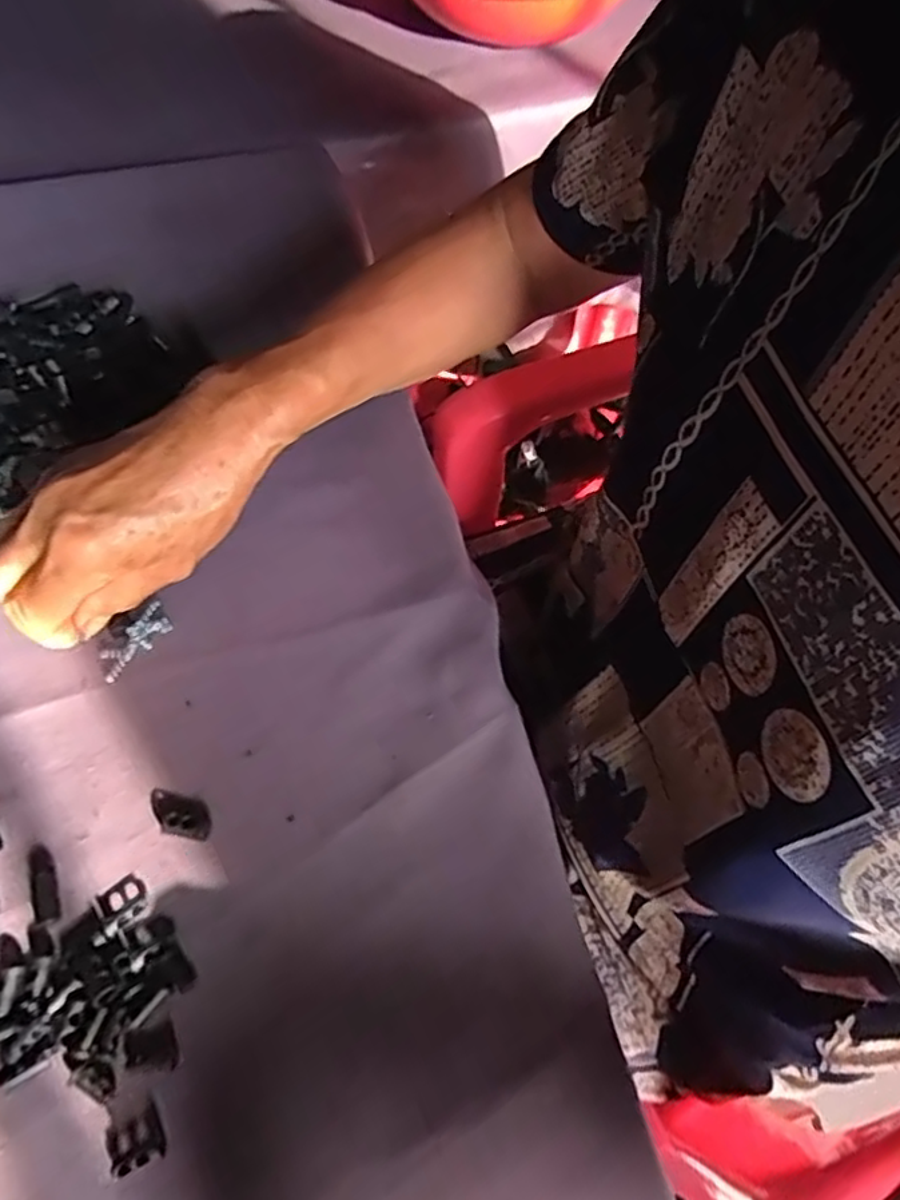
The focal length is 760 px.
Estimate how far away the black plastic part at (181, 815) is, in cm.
31.2
